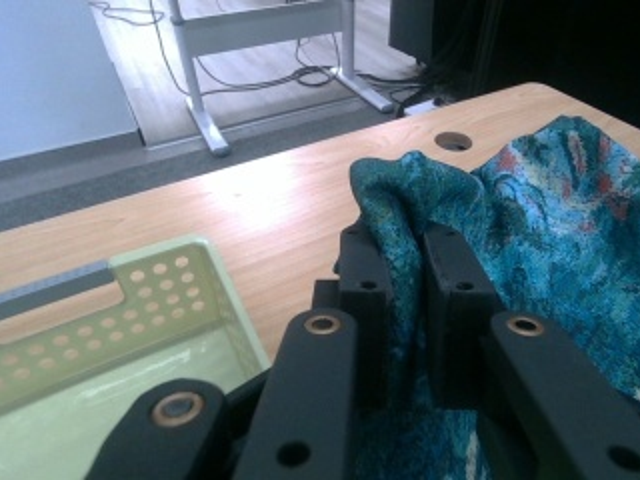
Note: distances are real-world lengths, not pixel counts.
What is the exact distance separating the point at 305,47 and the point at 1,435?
239.0cm

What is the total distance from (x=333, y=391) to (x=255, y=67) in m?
2.503

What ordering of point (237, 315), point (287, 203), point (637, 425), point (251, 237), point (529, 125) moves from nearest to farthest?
point (637, 425)
point (237, 315)
point (251, 237)
point (287, 203)
point (529, 125)

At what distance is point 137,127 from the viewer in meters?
1.747

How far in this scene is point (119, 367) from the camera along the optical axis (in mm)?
331

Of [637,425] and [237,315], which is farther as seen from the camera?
[237,315]

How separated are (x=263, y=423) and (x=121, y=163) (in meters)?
1.841

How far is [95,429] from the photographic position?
0.299 m

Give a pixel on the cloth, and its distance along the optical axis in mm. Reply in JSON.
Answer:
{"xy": [575, 241], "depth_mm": 155}

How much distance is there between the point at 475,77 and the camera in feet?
5.330

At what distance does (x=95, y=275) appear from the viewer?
29.4 centimetres

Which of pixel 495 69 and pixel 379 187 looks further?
pixel 495 69

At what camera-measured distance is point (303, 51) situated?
2.360 metres

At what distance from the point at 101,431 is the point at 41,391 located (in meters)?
0.059

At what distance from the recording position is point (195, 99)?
1877 millimetres

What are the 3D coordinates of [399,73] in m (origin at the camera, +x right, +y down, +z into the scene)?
(0.415, -0.870, 2.221)

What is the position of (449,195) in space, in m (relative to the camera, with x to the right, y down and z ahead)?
(0.039, -0.014, 0.127)

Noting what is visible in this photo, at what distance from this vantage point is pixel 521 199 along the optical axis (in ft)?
0.512

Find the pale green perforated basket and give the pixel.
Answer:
(85, 309)
